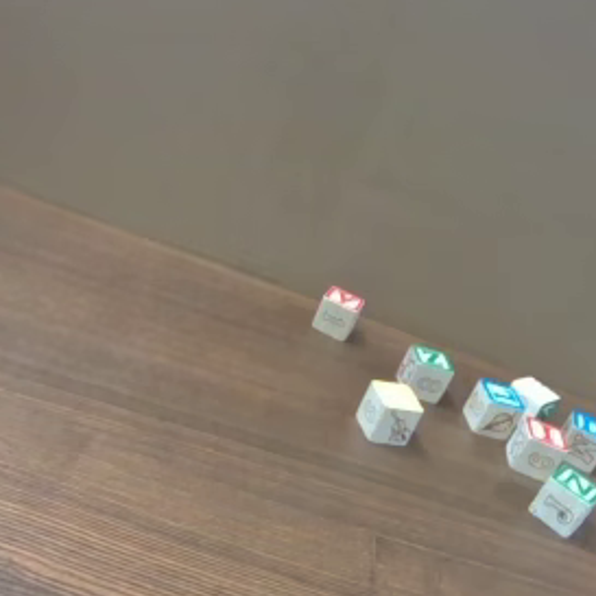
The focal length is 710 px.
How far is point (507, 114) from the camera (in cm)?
55.1
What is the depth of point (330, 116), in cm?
56.3
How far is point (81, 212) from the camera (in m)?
0.612
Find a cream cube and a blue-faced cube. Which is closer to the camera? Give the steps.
Cream cube: at (573, 494), depth ≈ 44.2 cm
Blue-faced cube: at (494, 407), depth ≈ 51.4 cm
Comparison: 44.2 < 51.4
Closer to the camera: cream cube
